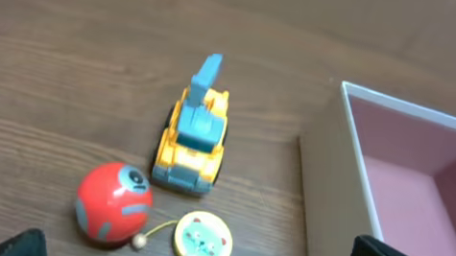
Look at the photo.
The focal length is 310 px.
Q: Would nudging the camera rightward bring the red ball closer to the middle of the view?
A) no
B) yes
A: A
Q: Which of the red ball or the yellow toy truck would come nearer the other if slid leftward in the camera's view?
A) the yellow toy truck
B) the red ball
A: A
